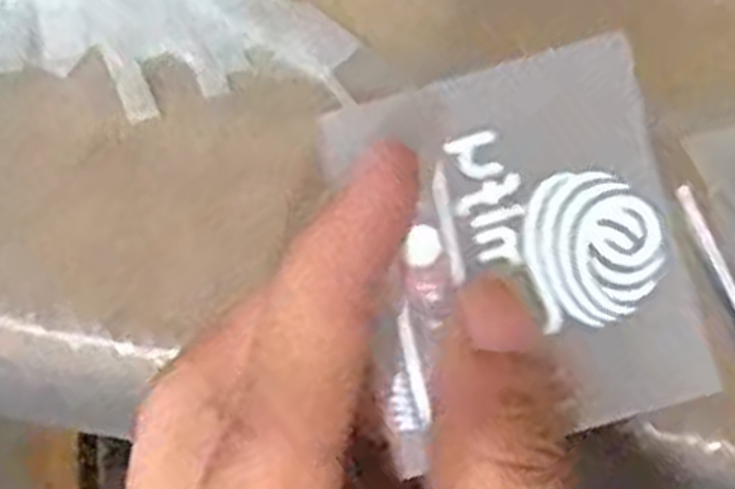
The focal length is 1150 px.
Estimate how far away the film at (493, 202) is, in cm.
18.2
